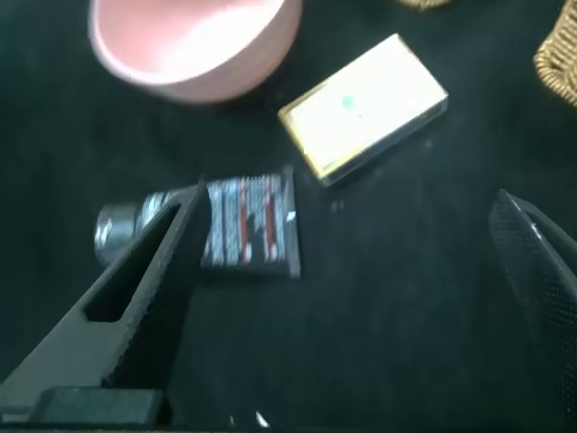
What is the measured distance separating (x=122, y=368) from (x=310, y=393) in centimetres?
18.6

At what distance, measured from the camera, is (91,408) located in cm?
6.6

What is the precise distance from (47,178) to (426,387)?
34.2cm

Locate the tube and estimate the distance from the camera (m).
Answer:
(249, 226), 0.262 m

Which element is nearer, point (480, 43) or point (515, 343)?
point (515, 343)

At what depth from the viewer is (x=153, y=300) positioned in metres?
0.09

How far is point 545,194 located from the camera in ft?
0.72

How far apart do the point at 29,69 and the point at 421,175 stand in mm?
386

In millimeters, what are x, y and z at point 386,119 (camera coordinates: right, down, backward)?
(63, -62, -247)

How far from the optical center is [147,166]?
1.055ft

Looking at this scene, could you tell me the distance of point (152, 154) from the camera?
12.73 inches

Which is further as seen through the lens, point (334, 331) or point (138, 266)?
point (334, 331)

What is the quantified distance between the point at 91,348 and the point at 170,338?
0.02 m

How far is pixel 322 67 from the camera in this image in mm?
292

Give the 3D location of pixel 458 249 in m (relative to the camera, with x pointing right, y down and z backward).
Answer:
(0.103, 0.020, -0.228)

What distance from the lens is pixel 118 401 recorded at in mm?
66

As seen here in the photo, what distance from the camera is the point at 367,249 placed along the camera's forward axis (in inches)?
9.71

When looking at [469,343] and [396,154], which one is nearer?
[469,343]
